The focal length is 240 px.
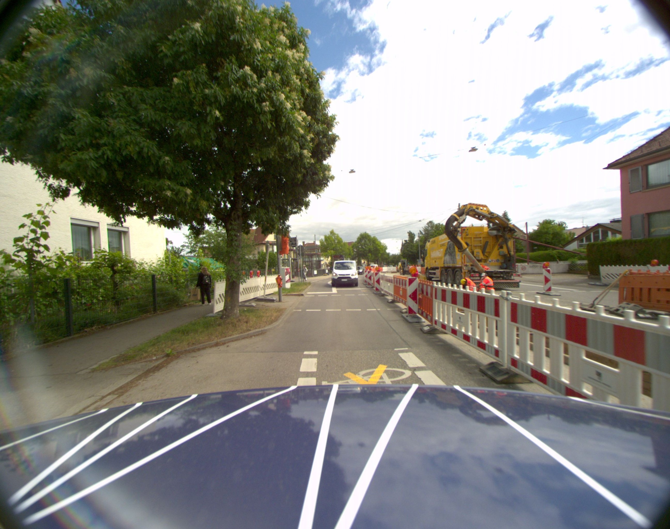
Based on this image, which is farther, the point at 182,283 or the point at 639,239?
the point at 639,239

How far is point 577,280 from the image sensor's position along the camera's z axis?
62.5ft

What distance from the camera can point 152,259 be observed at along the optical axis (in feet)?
38.4

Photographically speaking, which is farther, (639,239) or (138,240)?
(639,239)

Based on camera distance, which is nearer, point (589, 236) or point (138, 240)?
point (138, 240)

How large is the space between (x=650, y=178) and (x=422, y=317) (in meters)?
19.3

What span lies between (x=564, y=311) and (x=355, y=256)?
194ft

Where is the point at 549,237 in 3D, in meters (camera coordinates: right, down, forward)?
(50.78, -7.00, 56.10)

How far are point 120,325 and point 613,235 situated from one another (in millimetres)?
61157

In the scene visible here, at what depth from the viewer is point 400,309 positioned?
921 cm

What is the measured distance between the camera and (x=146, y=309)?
365 inches

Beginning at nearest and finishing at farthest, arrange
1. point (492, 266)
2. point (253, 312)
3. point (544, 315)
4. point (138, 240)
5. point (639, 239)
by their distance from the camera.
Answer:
point (544, 315)
point (253, 312)
point (138, 240)
point (492, 266)
point (639, 239)

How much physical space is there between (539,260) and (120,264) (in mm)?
48204

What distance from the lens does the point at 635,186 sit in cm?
1427

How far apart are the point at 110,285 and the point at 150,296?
1.11 meters

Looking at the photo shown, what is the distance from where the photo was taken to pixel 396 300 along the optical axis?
9138mm

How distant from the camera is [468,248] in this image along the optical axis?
13.4 meters

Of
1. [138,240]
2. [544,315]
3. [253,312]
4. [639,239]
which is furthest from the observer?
[639,239]

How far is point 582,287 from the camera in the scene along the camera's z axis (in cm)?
1443

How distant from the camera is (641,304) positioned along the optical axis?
249 inches

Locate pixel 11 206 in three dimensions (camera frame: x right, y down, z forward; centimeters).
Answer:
(-942, -176, 682)

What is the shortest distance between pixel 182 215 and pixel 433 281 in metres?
22.3

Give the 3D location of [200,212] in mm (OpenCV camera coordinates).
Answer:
(-2420, -966, 4197)
